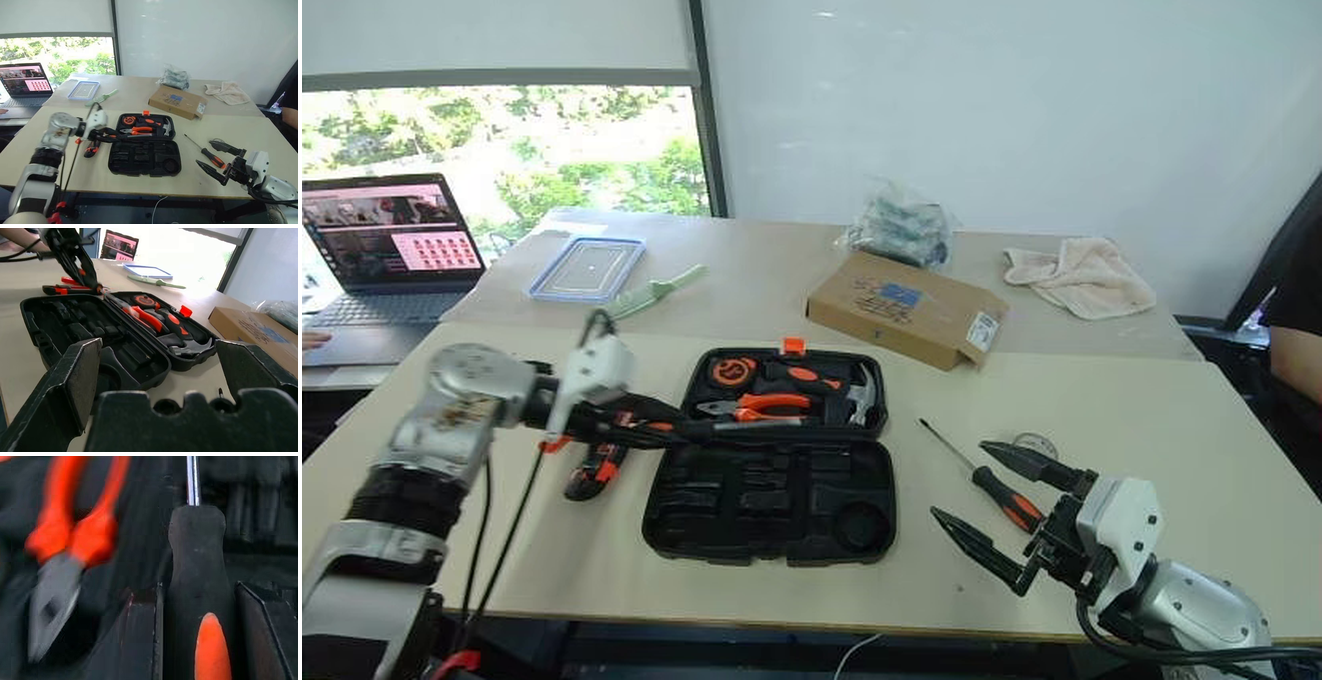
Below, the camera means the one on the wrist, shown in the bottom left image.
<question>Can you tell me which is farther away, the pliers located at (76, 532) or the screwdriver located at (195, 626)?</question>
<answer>the pliers</answer>
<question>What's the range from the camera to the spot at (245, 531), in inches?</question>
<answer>6.2 inches</answer>
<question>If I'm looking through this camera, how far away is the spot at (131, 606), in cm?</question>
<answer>7.7 centimeters</answer>
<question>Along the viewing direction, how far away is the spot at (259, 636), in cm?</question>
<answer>6.8 centimeters</answer>
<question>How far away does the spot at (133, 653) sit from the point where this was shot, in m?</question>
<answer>0.063 meters</answer>
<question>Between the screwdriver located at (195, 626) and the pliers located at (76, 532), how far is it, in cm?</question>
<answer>9.8 centimeters</answer>
